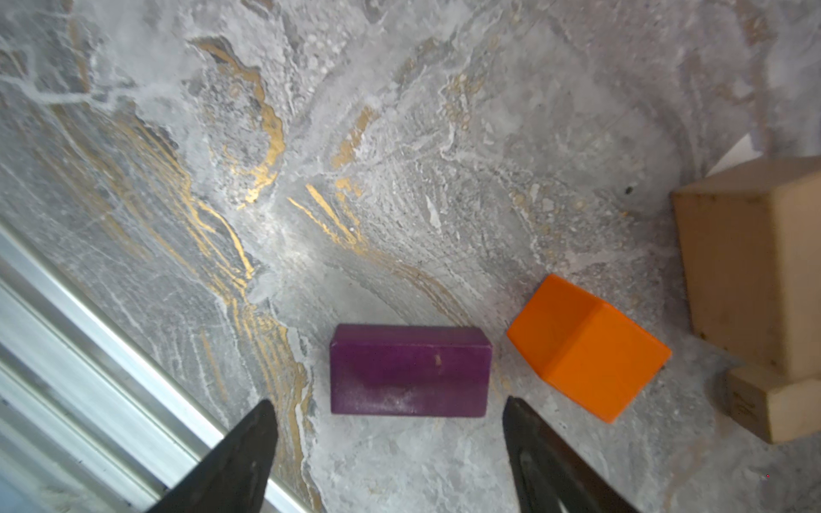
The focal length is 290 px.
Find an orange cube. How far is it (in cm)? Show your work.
Pixel: (586, 349)
Endpoints: (555, 388), (615, 307)
Size in the image = √((615 − 555)² + (388 − 307)²) = 101 px
Real size ≈ 2.9 cm
Distance = focal length × real size ÷ size in the image = 290 × 2.9 ÷ 101 = 8.3 cm
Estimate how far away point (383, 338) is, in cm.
10.5
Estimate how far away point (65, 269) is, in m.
0.111
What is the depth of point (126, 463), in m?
0.128
